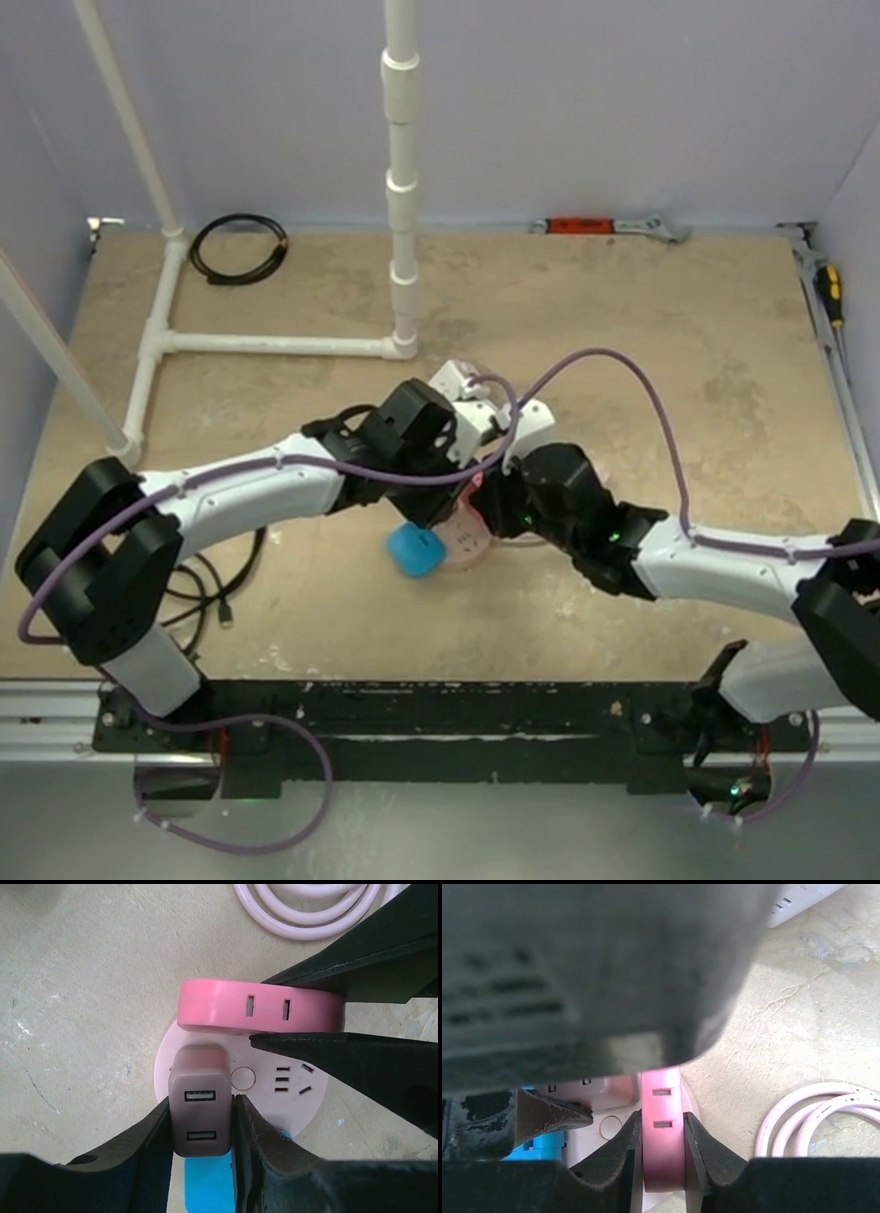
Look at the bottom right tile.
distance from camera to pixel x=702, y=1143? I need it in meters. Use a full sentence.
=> Pixel x=702, y=1143 has a depth from the camera of 0.097 meters.
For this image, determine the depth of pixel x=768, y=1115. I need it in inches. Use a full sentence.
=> The depth of pixel x=768, y=1115 is 7.6 inches.
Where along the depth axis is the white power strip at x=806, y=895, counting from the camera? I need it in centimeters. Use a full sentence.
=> The z-distance from the camera to the white power strip at x=806, y=895 is 19.0 centimeters.
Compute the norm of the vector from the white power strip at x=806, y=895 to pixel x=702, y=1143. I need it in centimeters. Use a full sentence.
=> The real-world distance between the white power strip at x=806, y=895 and pixel x=702, y=1143 is approximately 17.1 centimeters.
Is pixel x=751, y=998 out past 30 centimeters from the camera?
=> no
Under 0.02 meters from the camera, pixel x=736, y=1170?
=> no
